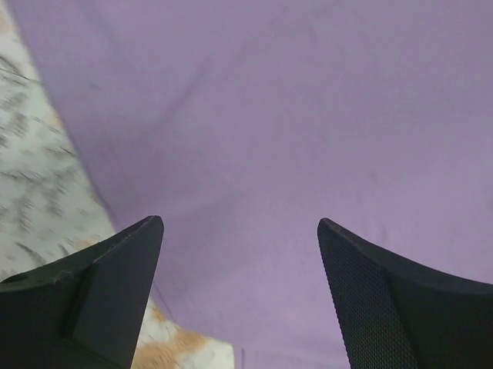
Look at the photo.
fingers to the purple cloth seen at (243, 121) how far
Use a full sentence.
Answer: The distance from the fingertips to the purple cloth seen at (243, 121) is 112 mm.
